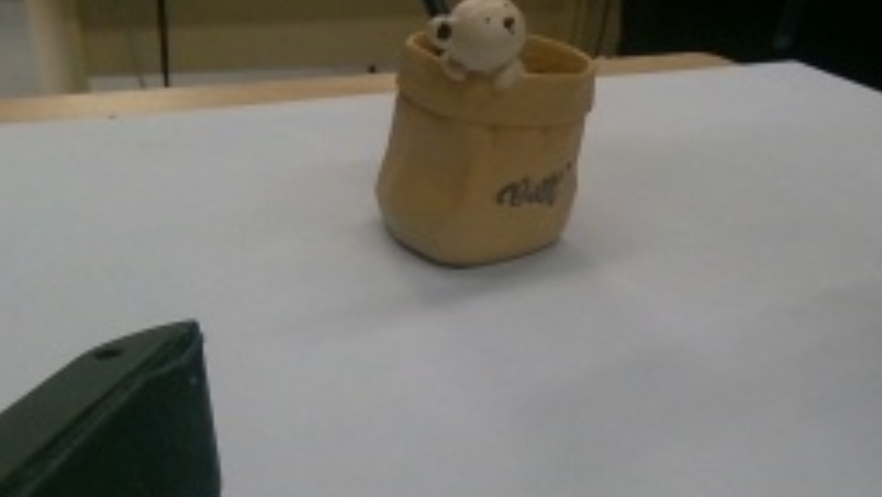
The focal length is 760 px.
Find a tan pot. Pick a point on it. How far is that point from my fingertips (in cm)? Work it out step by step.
Where the fingertips would meet: pixel (577, 353), depth ~ 11.2 cm
Tan pot: pixel (477, 176), depth ~ 28.5 cm
Ahead = object depth - fingertip depth = 28.5 - 11.2 = 17.3 cm
Right of the fingertips ~ -2.2 cm
Down from the fingertips ~ -6.3 cm
Total distance = sqrt(ahead**2 + right**2 + down**2) = sqrt(17.3**2 + (-2.2)**2 + (-6.3)**2) = 18.5 cm
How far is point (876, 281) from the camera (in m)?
0.353
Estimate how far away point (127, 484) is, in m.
0.072
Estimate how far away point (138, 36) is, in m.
1.427
